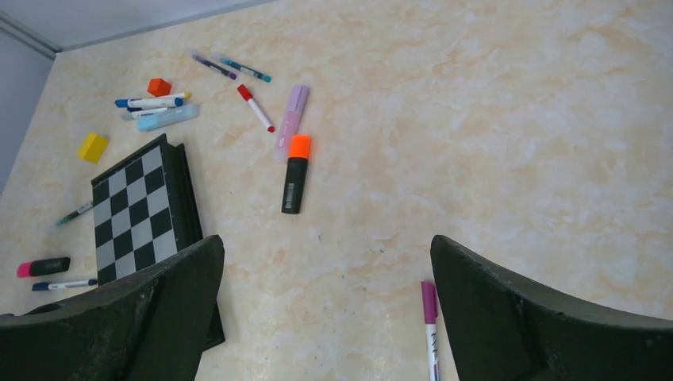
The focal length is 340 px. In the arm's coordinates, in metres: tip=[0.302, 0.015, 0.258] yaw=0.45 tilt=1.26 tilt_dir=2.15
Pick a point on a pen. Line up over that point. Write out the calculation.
Pen: at (431, 313)
Where the gripper would land: (413, 289)
Gap right in the image ≈ 0.017 m
Gap up in the image ≈ -0.025 m
Image right, in the arm's axes = (cos(yaw), sin(yaw)) = (cos(0.45), sin(0.45)) = (0.900, 0.435)
Image up, in the arm's axes = (-sin(yaw), cos(yaw)) = (-0.435, 0.900)
Move = gap right × image right + gap up × image up = 0.017 × (0.900, 0.435) + (-0.025) × (-0.435, 0.900) = (0.026, -0.015) m
Goal = tip + move = (0.302, 0.015) + (0.026, -0.015) = (0.328, 0.000) m
Length of the move = √(0.026² + (-0.015)²) = 0.030 m
Lined up to begin with (within 0.02 m)? 0.030 ≥ 0.02, so no
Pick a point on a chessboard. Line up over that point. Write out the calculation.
Chessboard: at (146, 213)
Where the gripper would land: (413, 289)
Gap right in the image ≈ -0.360 m
Gap up in the image ≈ 0.110 m
Image right, in the arm's axes = (cos(yaw), sin(yaw)) = (cos(0.45), sin(0.45)) = (0.900, 0.435)
Image up, in the arm's axes = (-sin(yaw), cos(yaw)) = (-0.435, 0.900)
Move = gap right × image right + gap up × image up = -0.360 × (0.900, 0.435) + 0.110 × (-0.435, 0.900) = (-0.372, -0.058) m
Goal = tip + move = (0.302, 0.015) + (-0.372, -0.058) = (-0.070, -0.043) m
Length of the move = √((-0.372)² + (-0.058)²) = 0.376 m
Lined up to begin with (within 0.02 m)? 0.376 ≥ 0.02, so no
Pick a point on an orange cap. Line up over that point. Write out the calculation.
Orange cap: at (300, 146)
Where the gripper would land: (413, 289)
Gap right in the image ≈ -0.130 m
Gap up in the image ≈ 0.185 m
Image right, in the arm's axes = (cos(yaw), sin(yaw)) = (cos(0.45), sin(0.45)) = (0.900, 0.435)
Image up, in the arm's axes = (-sin(yaw), cos(yaw)) = (-0.435, 0.900)
Move = gap right × image right + gap up × image up = -0.130 × (0.900, 0.435) + 0.185 × (-0.435, 0.900) = (-0.197, 0.110) m
Goal = tip + move = (0.302, 0.015) + (-0.197, 0.110) = (0.105, 0.125) m
Length of the move = √((-0.197)² + 0.110²) = 0.226 m
Lined up to begin with (within 0.02 m)? 0.226 ≥ 0.02, so no
